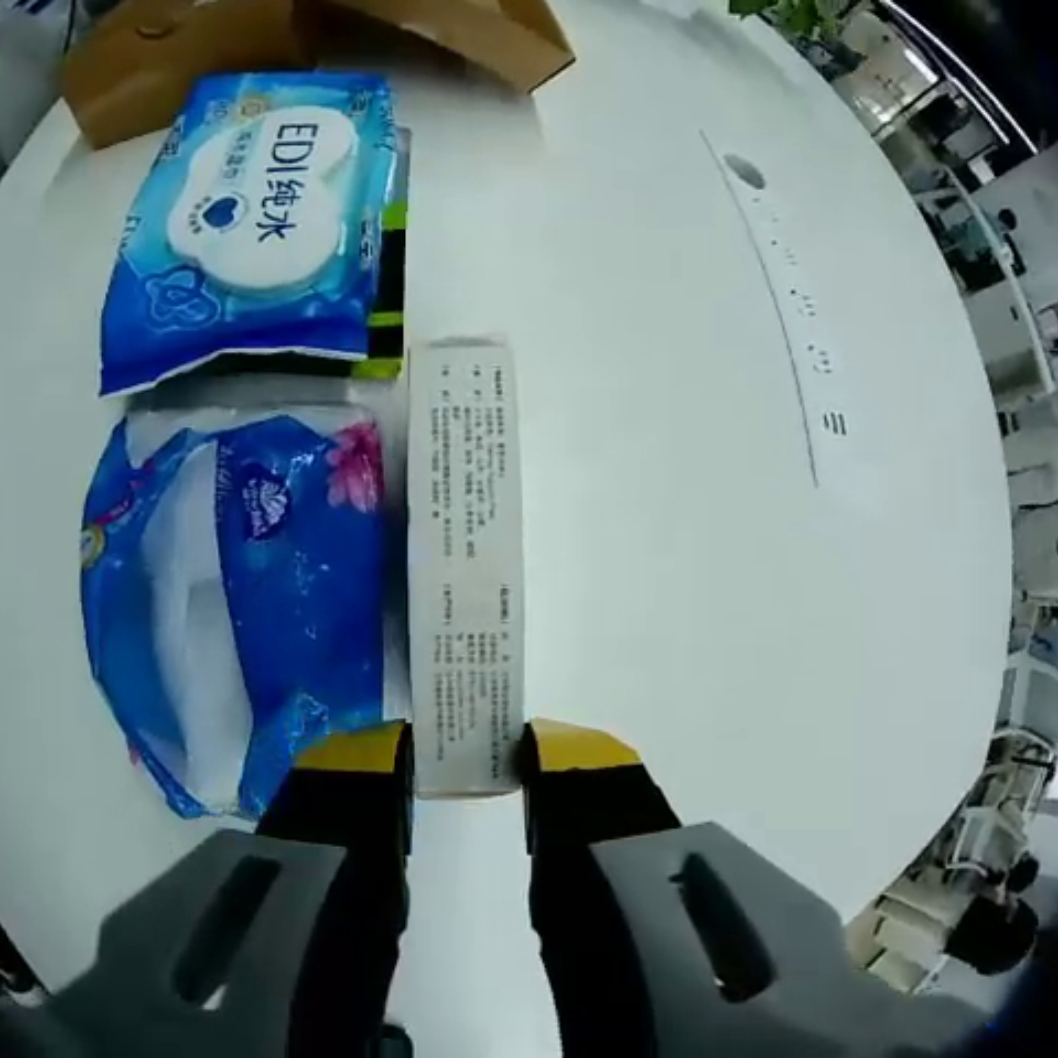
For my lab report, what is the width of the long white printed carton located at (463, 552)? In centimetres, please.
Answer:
2.7 cm.
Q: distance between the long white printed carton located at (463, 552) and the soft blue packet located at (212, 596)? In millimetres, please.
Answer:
65 mm.
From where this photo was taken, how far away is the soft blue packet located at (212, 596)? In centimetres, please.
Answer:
10.4 cm.
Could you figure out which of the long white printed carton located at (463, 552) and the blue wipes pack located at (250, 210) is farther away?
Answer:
The blue wipes pack.
